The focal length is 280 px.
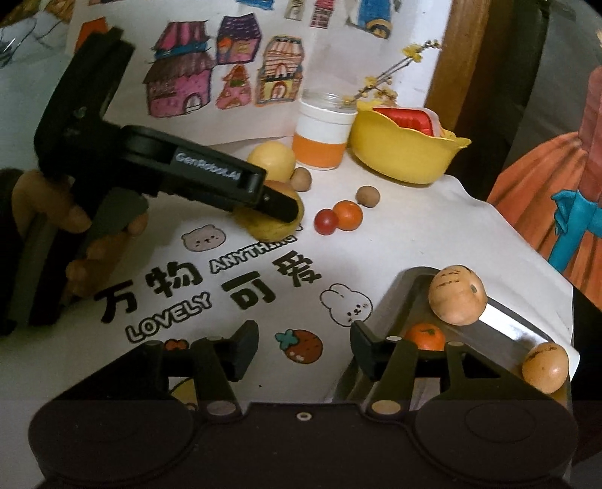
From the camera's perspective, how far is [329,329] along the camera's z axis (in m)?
0.192

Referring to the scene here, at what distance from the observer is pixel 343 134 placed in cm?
36.2

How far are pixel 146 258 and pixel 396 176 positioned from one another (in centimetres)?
35.8

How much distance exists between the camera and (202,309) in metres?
0.182

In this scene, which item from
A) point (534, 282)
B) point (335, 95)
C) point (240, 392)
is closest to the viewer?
point (240, 392)

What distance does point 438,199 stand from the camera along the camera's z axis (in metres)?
0.413

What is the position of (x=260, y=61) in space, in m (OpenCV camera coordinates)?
(-0.053, -0.245, 0.281)

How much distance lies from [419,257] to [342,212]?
9.4cm

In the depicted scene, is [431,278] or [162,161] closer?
[162,161]

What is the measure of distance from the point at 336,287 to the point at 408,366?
0.496 feet

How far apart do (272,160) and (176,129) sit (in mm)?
119

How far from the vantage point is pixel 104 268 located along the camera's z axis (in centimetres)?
15.1

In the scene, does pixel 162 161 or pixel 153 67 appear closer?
pixel 162 161

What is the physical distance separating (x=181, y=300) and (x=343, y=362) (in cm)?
11.8

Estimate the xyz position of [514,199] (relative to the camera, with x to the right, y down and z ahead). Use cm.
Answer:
(55.9, -16.0, 58.1)

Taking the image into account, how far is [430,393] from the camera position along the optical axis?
5.95 inches

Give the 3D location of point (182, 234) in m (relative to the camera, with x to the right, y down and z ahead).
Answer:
(-0.108, -0.023, 0.235)

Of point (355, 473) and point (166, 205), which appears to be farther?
point (166, 205)

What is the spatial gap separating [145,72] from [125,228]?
183 mm

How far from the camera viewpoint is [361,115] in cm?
36.7

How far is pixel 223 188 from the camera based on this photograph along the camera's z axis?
0.443 ft

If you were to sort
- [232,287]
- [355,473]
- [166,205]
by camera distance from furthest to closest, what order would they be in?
[166,205], [232,287], [355,473]

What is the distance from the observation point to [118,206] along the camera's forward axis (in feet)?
0.484
